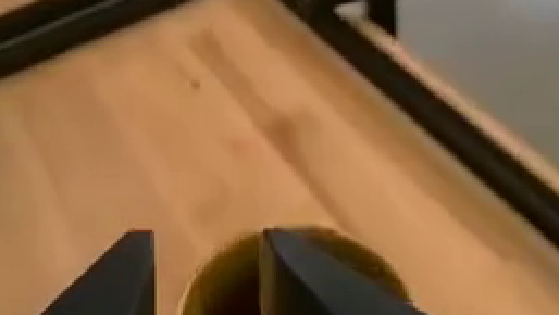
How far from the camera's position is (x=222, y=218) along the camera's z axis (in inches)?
19.07

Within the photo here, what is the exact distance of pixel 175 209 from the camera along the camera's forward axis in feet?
1.617

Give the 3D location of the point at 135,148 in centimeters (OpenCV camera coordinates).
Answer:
(-11.2, -0.7, 53.7)

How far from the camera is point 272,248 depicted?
0.100 meters

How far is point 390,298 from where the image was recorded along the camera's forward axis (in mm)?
86

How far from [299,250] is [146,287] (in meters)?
0.024

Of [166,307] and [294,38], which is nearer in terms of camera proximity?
[166,307]

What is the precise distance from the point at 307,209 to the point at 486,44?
5.294ft

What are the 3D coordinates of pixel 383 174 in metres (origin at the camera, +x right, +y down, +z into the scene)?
(0.068, 0.012, 0.505)

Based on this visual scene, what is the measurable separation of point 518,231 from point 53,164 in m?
0.327

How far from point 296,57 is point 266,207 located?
163 millimetres

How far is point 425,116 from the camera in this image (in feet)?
1.736

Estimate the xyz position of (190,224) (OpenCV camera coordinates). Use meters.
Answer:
(-0.062, 0.046, 0.483)

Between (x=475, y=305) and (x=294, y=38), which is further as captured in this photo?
(x=294, y=38)

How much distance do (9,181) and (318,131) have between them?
23.8 cm

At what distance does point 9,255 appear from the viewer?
18.58 inches

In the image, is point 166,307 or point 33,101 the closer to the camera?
point 166,307

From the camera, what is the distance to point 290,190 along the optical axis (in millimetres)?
500

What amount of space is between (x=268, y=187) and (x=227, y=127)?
0.072m

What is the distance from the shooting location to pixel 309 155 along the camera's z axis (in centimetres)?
52.0

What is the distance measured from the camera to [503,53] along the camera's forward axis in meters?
1.946
